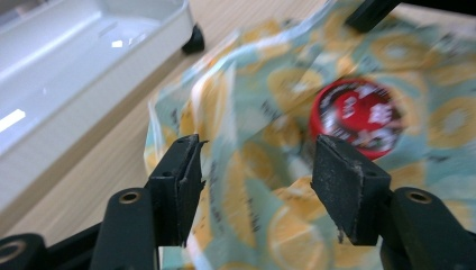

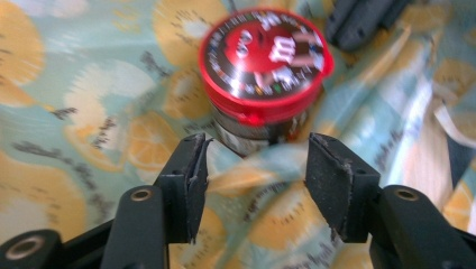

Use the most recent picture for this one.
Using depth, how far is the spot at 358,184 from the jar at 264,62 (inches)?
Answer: 2.8
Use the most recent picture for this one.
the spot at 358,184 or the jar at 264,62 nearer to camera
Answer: spot at 358,184
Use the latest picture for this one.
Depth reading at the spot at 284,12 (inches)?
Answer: 5.2
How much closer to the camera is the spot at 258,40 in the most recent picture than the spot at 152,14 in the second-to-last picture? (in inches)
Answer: 7.8
